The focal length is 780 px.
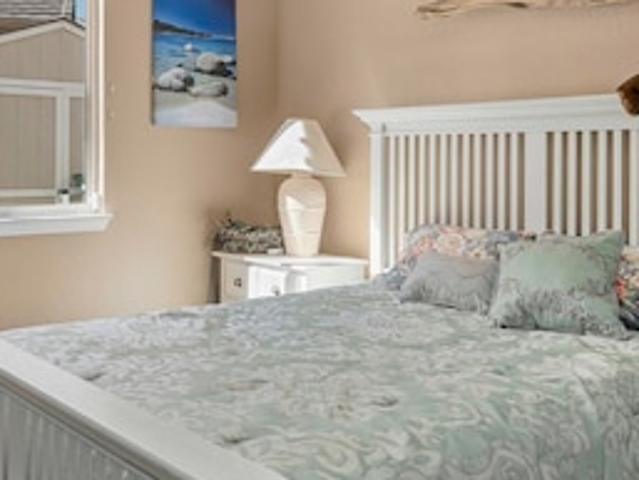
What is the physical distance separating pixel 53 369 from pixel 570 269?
1652 mm

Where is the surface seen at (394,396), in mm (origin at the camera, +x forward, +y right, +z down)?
(1824, 157, 341)

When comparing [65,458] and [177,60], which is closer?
[65,458]

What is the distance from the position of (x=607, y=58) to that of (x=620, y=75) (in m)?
0.08

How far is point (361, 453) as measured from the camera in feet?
4.95

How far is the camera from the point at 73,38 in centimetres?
353

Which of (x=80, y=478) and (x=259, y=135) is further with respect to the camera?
(x=259, y=135)

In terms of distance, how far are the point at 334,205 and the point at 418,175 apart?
2.26ft

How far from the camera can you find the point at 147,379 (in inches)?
74.6

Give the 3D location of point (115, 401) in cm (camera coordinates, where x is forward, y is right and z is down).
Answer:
(149, -39, 30)

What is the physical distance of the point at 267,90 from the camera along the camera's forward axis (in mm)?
4335

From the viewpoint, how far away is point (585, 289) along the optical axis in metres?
2.57

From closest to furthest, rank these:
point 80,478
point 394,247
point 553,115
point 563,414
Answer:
point 80,478 < point 563,414 < point 553,115 < point 394,247

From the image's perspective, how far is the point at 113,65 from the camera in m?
3.62

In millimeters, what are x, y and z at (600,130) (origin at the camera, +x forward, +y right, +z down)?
(3020, 1027, -417)

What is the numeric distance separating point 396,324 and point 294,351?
19.4 inches

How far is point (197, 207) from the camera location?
405 centimetres

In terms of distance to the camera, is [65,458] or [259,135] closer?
[65,458]

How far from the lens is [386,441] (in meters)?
1.57

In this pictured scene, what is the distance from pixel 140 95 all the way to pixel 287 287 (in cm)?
118

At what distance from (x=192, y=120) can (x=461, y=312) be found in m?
1.83

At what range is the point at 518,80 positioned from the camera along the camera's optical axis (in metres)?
3.34

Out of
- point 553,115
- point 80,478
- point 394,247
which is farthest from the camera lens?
point 394,247
